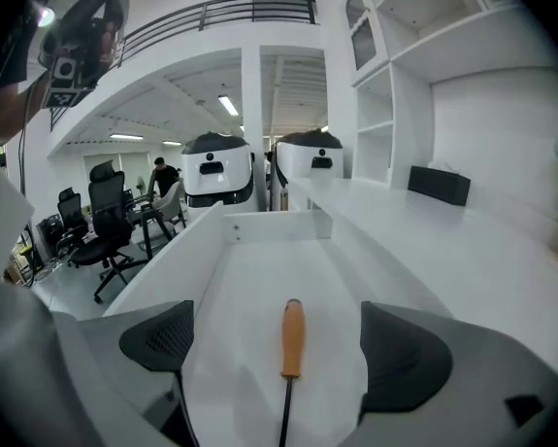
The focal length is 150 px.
Given the screwdriver located at [291, 343] and the open white drawer located at [251, 263], return the one closer to the camera. the screwdriver
how far away is point [246, 346] from the camera in this shot
In centimetres, please. roughly 14.5 centimeters
Tell me the distance from the camera to point [210, 156]. In centimetres, please. roughly 91.2 centimeters
Tell me the distance between the open white drawer located at [251, 263] and the screwdriver located at [291, 343]. In centimetres, please. roughly 19.0 centimeters
Give the depth of point [236, 262] relative to the camera. In centimetres, please. roughly 30.7 centimeters
Is point [266, 293] nearer to the point the photo was taken from than point [244, 179]? (Y/N) Y
